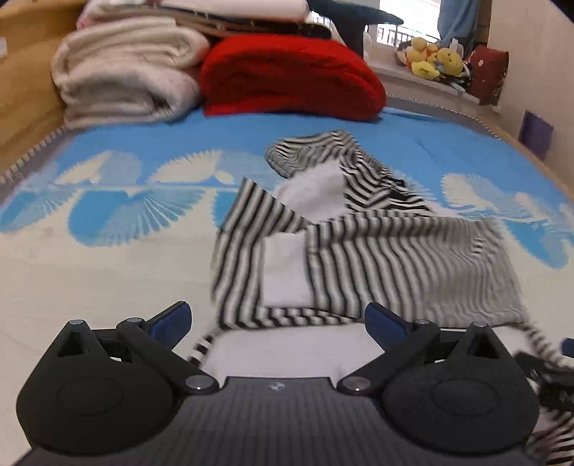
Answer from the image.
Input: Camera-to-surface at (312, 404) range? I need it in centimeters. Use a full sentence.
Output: The camera sees the surface at (312, 404) at a depth of 5.2 cm.
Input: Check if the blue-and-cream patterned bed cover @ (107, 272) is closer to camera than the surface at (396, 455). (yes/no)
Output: no
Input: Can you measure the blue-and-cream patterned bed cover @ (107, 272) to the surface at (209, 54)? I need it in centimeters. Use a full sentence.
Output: The blue-and-cream patterned bed cover @ (107, 272) and the surface at (209, 54) sit about 69.9 cm from each other.
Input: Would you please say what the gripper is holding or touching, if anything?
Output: The gripper does not appear to be holding anything.
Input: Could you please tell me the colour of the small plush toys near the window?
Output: The plush toys near the window are mostly yellow.
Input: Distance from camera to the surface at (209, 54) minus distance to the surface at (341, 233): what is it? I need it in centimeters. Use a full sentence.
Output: The depth of the surface at (209, 54) exceeds that of the surface at (341, 233) by 32.8 cm.
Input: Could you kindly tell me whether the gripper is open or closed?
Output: It is open.
